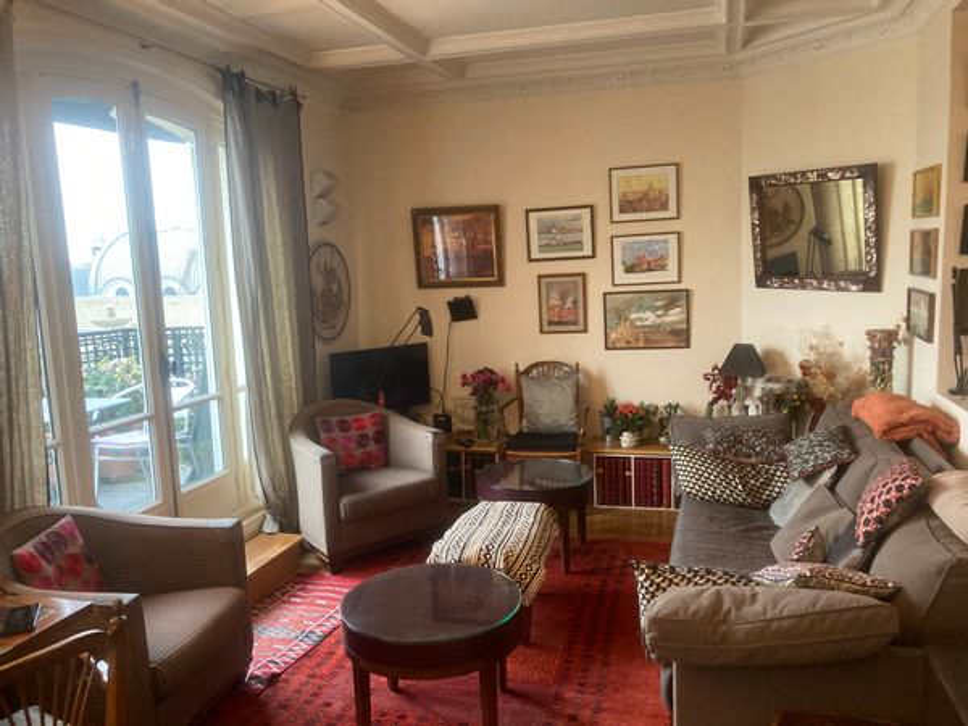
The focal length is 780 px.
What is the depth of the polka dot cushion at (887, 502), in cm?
291.3
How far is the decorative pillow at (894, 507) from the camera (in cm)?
291.3
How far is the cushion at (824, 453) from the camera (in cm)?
371.2
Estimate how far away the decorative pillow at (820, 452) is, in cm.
371.2
